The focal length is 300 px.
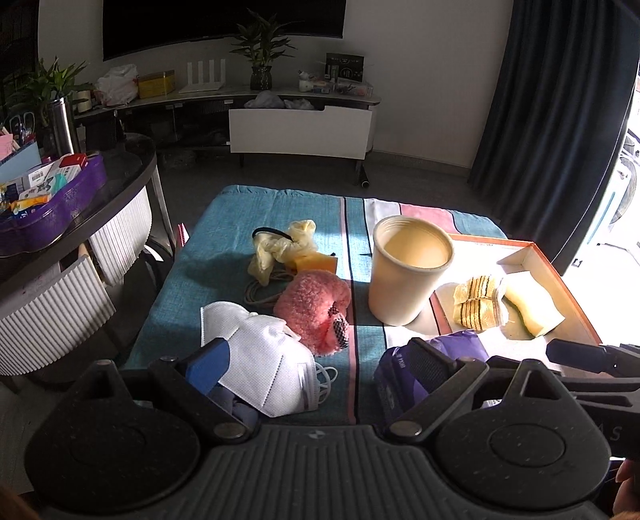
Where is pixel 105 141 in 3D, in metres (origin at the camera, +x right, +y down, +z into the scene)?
(-0.547, -0.339, 0.565)

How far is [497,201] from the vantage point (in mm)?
1265

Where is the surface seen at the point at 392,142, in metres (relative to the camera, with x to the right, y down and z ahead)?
(0.425, -0.751, 1.568)

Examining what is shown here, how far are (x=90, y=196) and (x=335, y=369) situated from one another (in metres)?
0.473

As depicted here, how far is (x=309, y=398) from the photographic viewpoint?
0.246 metres

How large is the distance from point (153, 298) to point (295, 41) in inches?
52.41

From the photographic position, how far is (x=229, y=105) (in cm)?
111.5

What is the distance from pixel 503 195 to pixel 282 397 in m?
1.437

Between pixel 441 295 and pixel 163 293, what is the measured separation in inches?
13.99

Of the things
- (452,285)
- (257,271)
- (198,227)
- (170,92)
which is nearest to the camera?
(257,271)

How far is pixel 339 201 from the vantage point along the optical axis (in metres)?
0.516

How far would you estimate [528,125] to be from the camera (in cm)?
97.3

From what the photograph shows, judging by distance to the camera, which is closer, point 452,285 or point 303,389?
point 303,389

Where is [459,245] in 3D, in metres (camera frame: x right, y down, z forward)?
(0.205, -0.041, 0.400)

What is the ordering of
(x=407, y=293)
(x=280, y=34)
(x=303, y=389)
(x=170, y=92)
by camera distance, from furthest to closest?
1. (x=170, y=92)
2. (x=280, y=34)
3. (x=407, y=293)
4. (x=303, y=389)

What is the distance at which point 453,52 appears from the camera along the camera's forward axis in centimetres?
114.3

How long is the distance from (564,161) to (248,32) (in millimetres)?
1394

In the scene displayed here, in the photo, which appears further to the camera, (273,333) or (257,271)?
(257,271)

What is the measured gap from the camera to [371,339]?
0.316 meters

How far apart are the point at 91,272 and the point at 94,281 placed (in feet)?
0.065

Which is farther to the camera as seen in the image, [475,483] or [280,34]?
[280,34]

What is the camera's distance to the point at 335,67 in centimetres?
122.0

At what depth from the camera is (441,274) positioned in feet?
0.871
